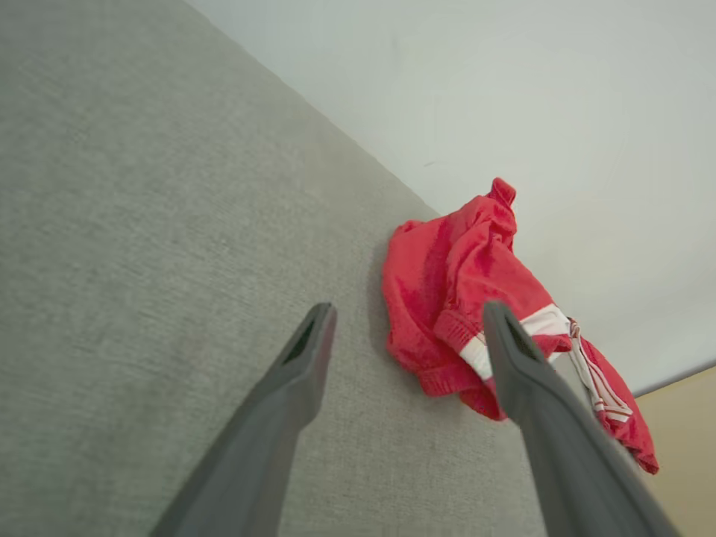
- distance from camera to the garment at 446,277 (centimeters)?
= 22.4
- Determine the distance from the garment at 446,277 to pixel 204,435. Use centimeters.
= 15.0
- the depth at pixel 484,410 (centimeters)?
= 21.0
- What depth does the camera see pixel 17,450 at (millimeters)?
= 105
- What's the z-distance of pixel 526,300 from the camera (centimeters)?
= 19.7
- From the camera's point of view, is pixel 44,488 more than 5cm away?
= Yep.
